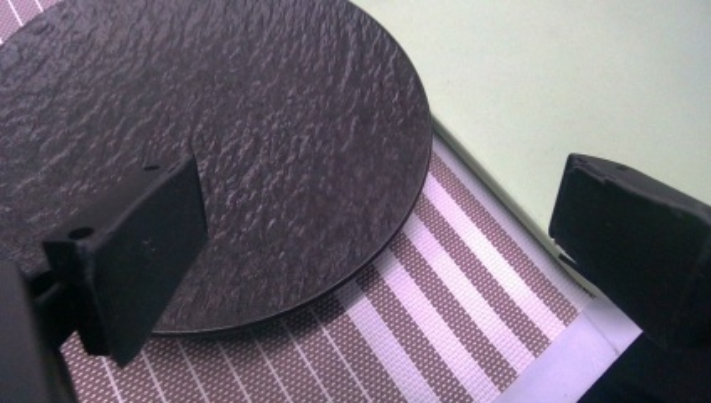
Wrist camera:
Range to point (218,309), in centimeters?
13.1
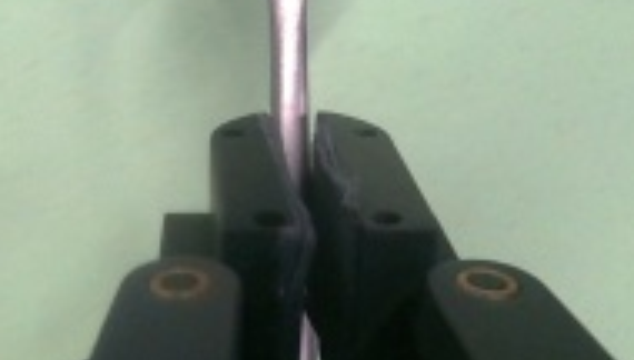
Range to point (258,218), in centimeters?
8.9
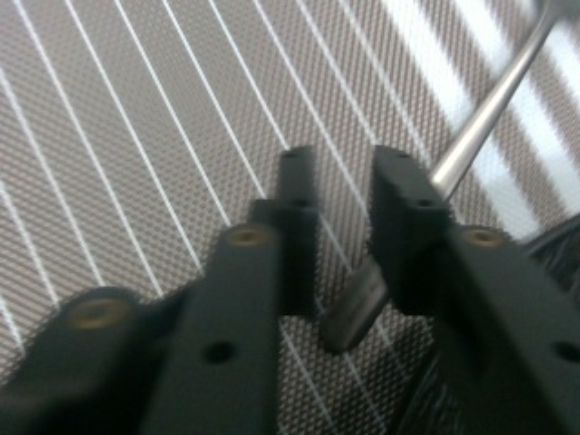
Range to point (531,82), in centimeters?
12.6
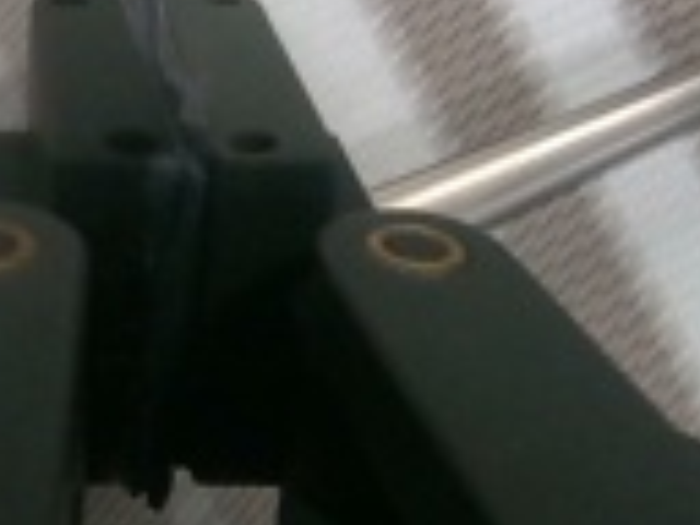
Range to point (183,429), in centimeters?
9.1
